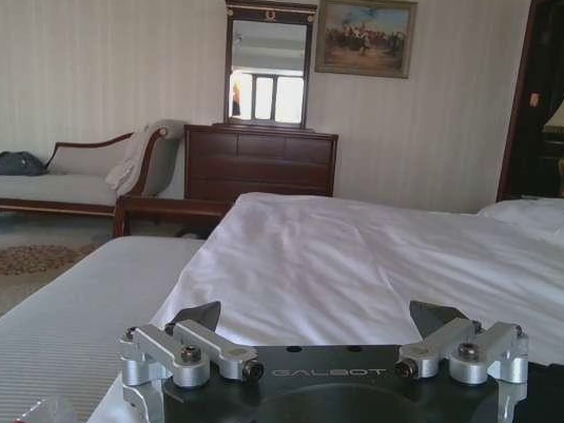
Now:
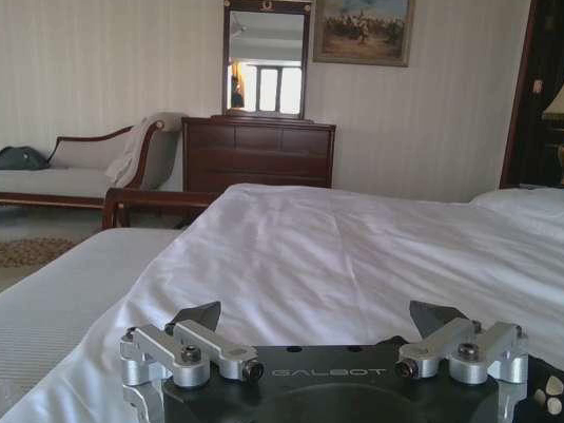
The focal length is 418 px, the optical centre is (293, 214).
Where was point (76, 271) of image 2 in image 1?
[94, 280]
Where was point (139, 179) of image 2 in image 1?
[141, 186]
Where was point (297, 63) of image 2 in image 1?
[298, 73]
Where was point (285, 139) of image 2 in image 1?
[287, 148]
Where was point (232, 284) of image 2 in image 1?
[275, 295]
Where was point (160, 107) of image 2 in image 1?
[161, 114]
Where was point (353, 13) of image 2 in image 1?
[355, 24]
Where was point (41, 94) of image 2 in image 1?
[40, 99]
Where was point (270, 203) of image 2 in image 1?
[287, 212]
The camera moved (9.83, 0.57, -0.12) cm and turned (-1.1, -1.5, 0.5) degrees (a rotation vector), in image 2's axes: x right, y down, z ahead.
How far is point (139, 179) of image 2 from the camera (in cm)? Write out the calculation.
In image 1: (141, 186)
Lens distortion: small
With the camera's turn undone = (141, 186) rotated by (1.1, 1.5, -0.5) degrees = (153, 179)
Parallax in x = 153 - 139 = 14 px
Pixels from centre = 153 - 293 = -140 px
Depth = (focal length × move right - pixels from centre × move ahead) / parallax = (418 × 9.83 - (-140) × (-0.12)) / 14 = (4108.94 - 16.8) / 14 = 4092.14 / 14 = 292.3 cm
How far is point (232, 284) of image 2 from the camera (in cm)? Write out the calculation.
In image 1: (275, 295)
Lens distortion: small
With the camera's turn undone = (275, 295) rotated by (1.1, 1.5, -0.5) degrees = (287, 287)
Parallax in x = 287 - 232 = 55 px
Pixels from centre = 287 - 293 = -6 px
Depth = (focal length × move right - pixels from centre × move ahead) / parallax = (418 × 9.83 - (-6) × (-0.12)) / 55 = (4108.94 - 0.72) / 55 = 4108.22 / 55 = 74.7 cm
